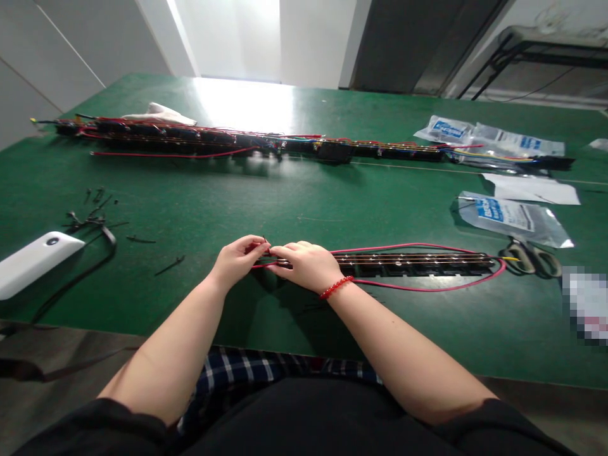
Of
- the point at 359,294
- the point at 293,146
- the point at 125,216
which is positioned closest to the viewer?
the point at 359,294

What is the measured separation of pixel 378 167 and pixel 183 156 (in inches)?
23.06

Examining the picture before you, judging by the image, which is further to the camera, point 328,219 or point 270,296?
point 328,219

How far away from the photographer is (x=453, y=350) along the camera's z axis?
1.056 ft

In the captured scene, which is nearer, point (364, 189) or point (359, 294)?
point (359, 294)

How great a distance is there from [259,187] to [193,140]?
0.284 m

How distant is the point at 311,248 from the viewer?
351 mm

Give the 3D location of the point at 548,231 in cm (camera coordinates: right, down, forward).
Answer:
(56.0, 1.2, 48.2)

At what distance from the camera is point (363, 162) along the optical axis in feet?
2.041

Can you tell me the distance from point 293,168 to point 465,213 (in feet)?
1.516

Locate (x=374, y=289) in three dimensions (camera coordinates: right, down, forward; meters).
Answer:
(0.130, 0.152, 0.383)

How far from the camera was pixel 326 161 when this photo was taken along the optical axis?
1.997 ft

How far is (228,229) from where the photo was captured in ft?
1.467

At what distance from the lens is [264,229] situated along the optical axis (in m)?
0.451

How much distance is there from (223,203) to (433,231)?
500mm

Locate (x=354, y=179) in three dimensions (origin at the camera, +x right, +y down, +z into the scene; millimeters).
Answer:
(138, -180, 567)

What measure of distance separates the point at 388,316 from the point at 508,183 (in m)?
0.644

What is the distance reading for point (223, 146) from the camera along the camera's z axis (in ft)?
1.916

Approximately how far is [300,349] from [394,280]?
0.745 ft

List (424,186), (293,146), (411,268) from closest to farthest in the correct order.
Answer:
1. (411,268)
2. (424,186)
3. (293,146)

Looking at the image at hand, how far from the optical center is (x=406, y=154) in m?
0.629

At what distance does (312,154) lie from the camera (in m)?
0.621

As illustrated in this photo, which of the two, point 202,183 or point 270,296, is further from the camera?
point 202,183
